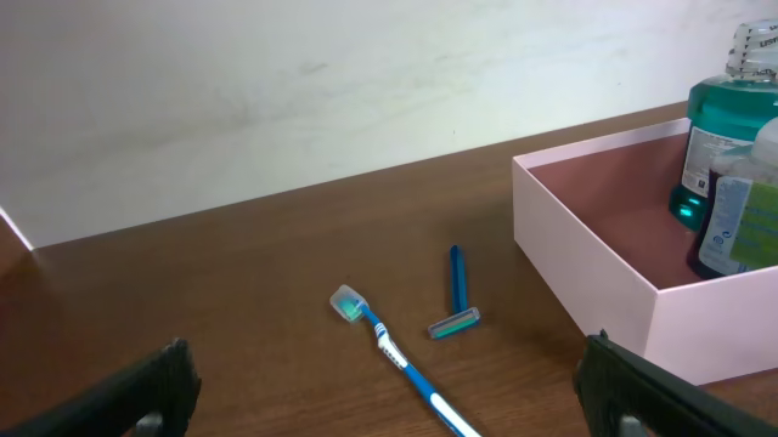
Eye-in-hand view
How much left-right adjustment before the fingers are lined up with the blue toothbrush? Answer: left: 3.6 cm
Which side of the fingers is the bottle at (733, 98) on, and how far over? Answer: right: 25.7 cm
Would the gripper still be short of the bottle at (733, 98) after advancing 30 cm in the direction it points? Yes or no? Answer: no
